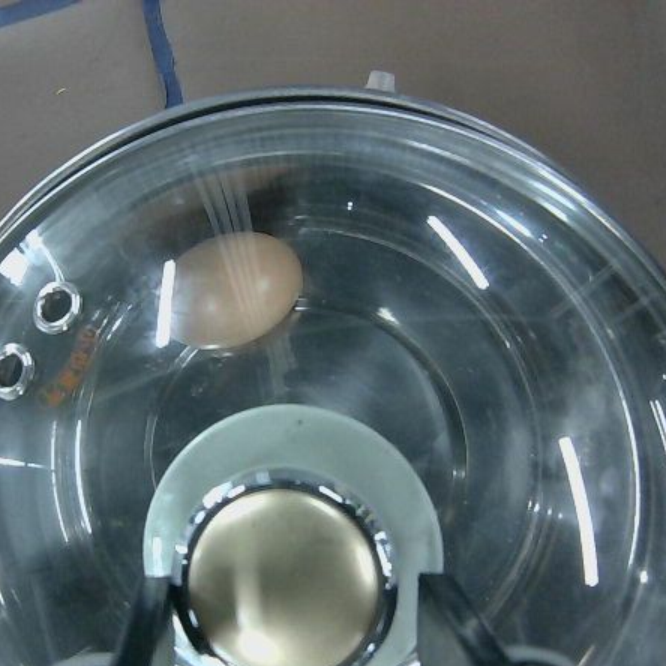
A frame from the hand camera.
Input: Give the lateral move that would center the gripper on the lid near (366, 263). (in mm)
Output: Right: 35 millimeters
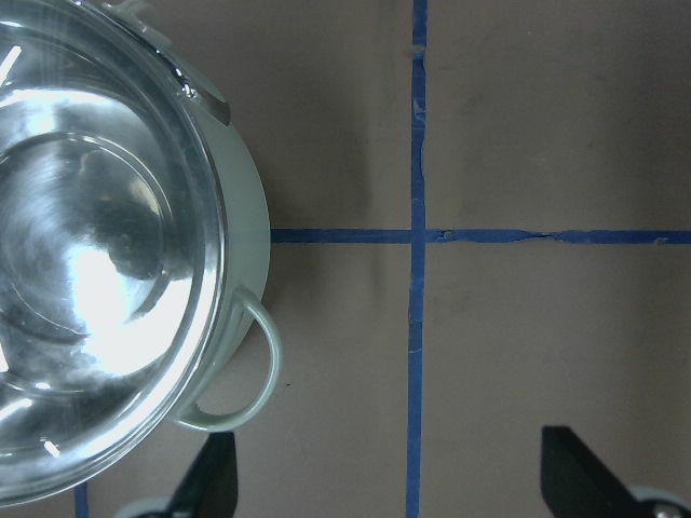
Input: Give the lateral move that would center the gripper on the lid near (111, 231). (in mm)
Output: Left: 160 millimeters
